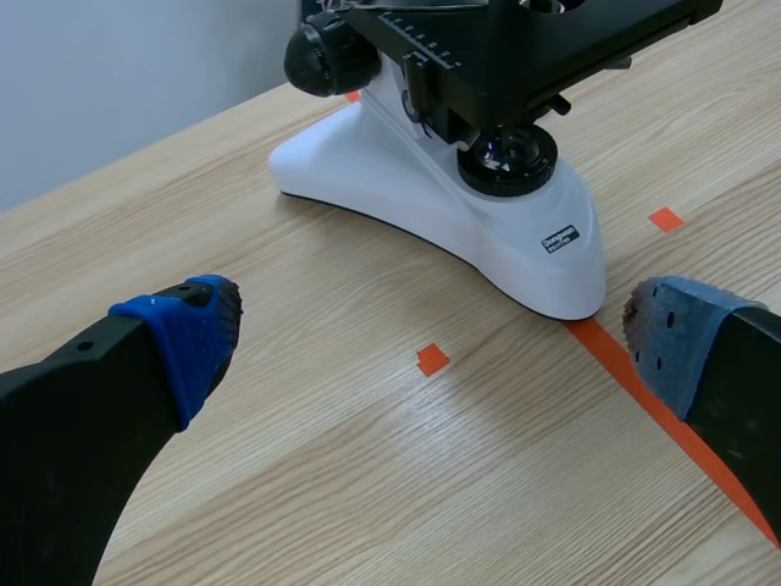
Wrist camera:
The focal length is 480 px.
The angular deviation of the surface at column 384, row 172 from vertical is 59°.
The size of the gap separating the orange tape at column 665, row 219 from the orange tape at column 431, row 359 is 0.196 m.
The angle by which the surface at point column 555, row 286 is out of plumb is 25°.
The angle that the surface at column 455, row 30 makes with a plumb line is 88°.
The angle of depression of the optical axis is 55°.
